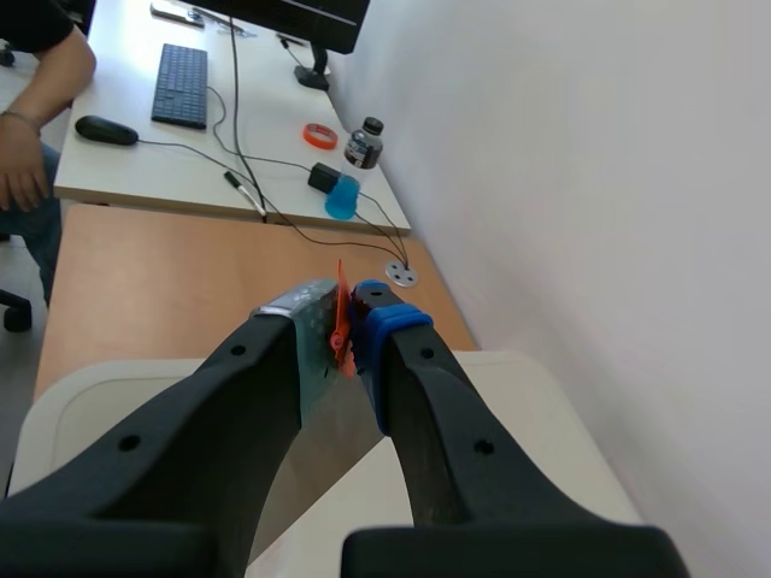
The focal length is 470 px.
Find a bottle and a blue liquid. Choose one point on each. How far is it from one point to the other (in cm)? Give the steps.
Bottle: at (365, 145), depth ≈ 90.0 cm
Blue liquid: at (341, 201), depth ≈ 99.6 cm
Offset in the image plane ≈ 10.7 cm
Depth offset = 99.6 - 90.0 = 9.6 cm
Straight-line distance = √(offset in the image plane² + depth offset²) = √(10.7² + 9.6²) = 14.4 cm
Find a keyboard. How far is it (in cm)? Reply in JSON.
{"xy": [181, 87], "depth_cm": 110.4}
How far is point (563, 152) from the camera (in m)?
0.759
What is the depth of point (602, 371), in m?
0.686
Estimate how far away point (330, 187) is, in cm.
103.5
